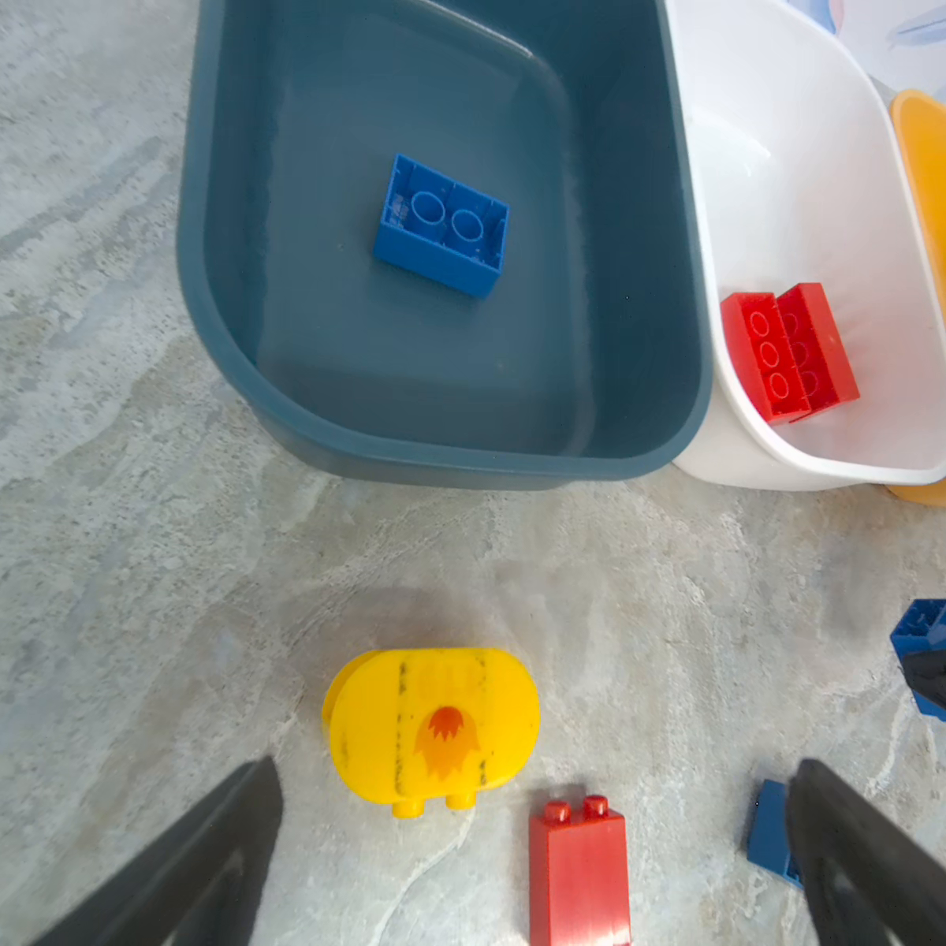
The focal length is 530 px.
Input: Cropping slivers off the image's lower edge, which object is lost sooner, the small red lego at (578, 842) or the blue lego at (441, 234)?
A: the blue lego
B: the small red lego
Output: B
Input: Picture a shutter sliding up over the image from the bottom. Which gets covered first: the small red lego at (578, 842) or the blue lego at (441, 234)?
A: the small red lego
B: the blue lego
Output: A
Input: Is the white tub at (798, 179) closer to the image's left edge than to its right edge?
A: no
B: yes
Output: A
